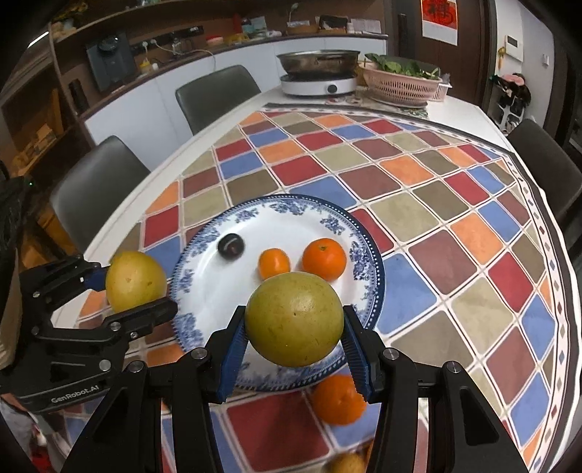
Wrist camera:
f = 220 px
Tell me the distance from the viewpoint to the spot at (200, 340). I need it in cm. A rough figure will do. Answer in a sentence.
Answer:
Measured from the camera, the spot at (200, 340) is 18 centimetres away.
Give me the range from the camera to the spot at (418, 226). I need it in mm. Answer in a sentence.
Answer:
The range from the camera to the spot at (418, 226) is 235 millimetres.
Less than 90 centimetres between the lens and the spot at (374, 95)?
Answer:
yes
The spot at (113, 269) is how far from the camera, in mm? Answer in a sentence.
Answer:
The distance between the lens and the spot at (113, 269) is 113 millimetres.
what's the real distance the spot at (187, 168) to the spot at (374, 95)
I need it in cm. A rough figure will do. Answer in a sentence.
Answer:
Between the spot at (187, 168) and the spot at (374, 95), the distance is 53 centimetres.
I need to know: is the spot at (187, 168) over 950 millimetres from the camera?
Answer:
no
